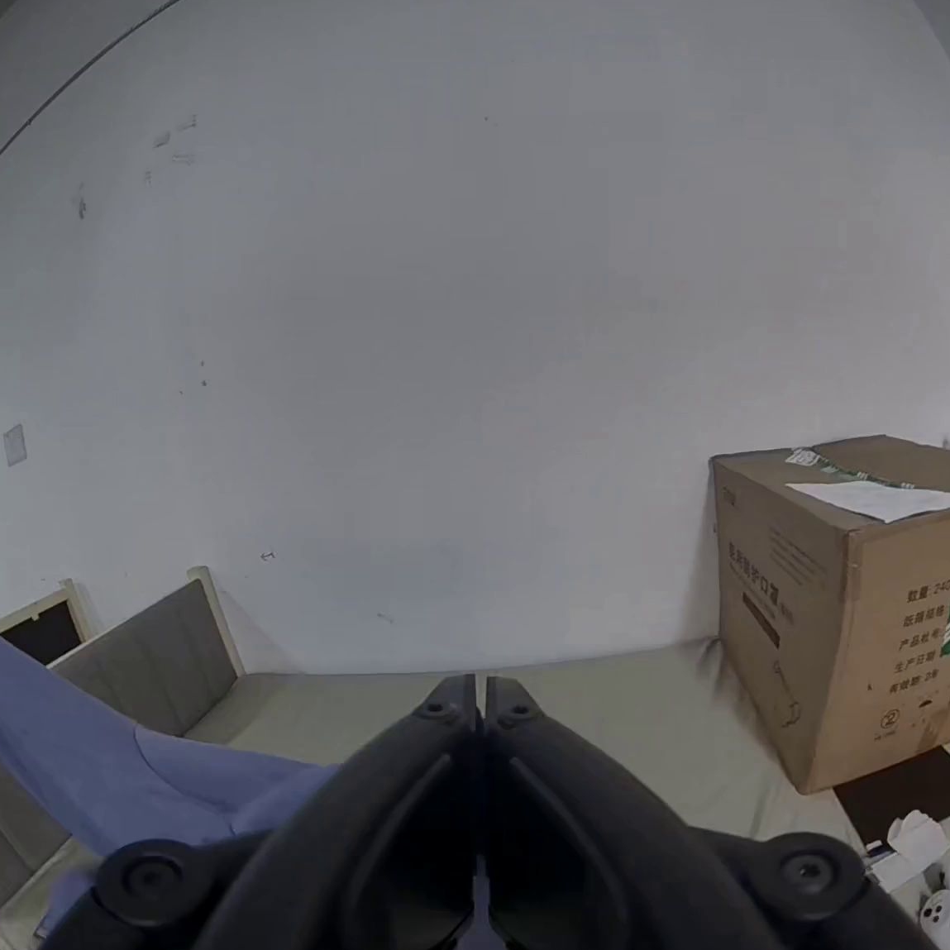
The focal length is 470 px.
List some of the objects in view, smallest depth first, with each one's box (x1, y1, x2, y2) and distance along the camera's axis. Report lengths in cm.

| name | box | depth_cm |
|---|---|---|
| grey cushioned panel | [52, 581, 235, 735] | 107.3 |
| grey cushioned panel | [186, 673, 446, 763] | 111.2 |

